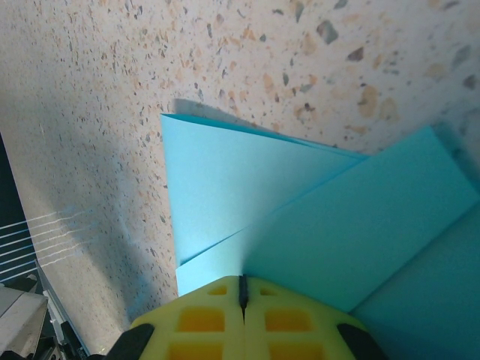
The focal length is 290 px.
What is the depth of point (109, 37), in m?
0.12
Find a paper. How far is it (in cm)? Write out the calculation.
Location: (332, 245)
Edges: (301, 197), (360, 300)
Apparent size = sqrt((360 - 301)^2 + (300 - 197)^2) = 119 px
Actual size ≈ 2.7 cm
Distance from the camera = focal length * actual size / apparent size = 290 * 2.7 / 119 = 6.6 cm
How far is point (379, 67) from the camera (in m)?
0.05
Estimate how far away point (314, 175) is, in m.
0.07
